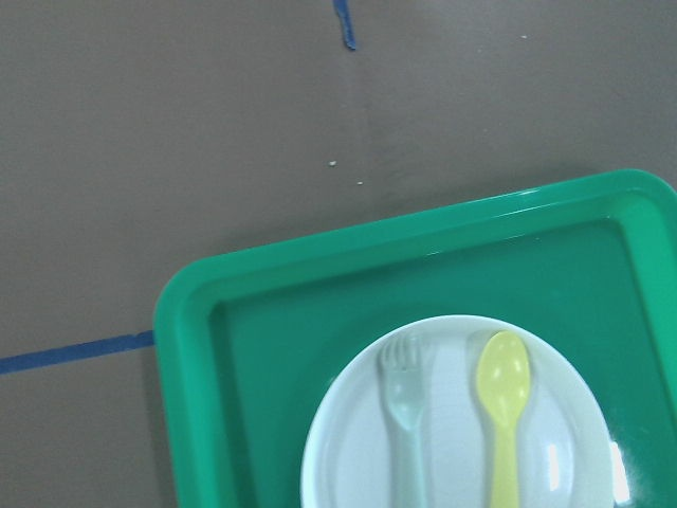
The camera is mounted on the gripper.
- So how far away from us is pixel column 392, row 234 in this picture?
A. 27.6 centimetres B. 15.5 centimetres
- A. 27.6 centimetres
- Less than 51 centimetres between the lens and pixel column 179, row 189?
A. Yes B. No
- A. Yes
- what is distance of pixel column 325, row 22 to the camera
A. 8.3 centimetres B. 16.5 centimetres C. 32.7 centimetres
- C. 32.7 centimetres
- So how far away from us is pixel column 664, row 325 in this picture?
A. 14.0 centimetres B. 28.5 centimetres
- B. 28.5 centimetres
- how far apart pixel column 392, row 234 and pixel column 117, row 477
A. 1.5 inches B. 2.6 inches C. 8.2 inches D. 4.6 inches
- C. 8.2 inches
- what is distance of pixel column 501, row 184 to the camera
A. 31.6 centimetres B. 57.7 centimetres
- A. 31.6 centimetres
